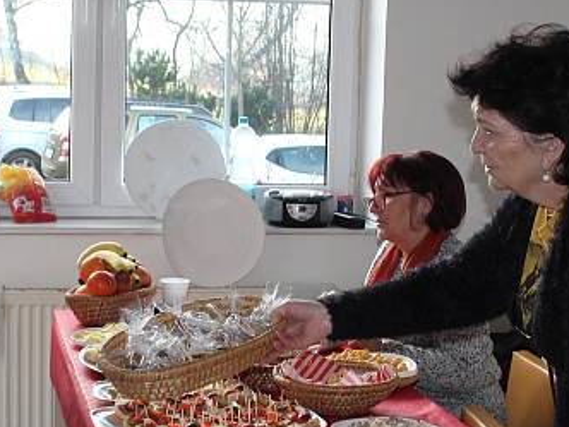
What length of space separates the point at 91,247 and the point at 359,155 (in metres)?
1.23

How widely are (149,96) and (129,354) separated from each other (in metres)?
2.11

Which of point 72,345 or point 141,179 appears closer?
point 72,345

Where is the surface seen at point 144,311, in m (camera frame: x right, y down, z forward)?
(-0.31, 0.22, 2.77)

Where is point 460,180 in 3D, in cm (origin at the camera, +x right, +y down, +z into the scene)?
(44, -8, 318)

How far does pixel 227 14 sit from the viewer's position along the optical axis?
14.5 feet

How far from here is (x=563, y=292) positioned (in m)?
1.85

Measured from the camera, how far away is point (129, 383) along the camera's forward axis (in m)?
2.27

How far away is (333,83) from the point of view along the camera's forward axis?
453cm

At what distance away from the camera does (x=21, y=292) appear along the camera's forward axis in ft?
13.1

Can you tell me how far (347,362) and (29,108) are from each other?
6.23ft

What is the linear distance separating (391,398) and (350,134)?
192 cm

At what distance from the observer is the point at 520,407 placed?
3.03 m

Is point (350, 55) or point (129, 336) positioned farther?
point (350, 55)

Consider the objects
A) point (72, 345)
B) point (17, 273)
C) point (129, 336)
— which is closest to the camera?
point (129, 336)

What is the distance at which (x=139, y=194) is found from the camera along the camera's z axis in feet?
14.0

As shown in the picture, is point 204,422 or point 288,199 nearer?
point 204,422

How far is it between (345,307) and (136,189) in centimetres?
194

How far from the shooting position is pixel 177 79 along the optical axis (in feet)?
14.4

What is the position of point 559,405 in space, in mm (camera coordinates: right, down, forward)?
(400, 280, 1836)

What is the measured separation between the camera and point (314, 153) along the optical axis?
180 inches

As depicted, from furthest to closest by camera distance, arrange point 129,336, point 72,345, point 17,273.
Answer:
1. point 17,273
2. point 72,345
3. point 129,336

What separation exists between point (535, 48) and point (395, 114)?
2358 mm
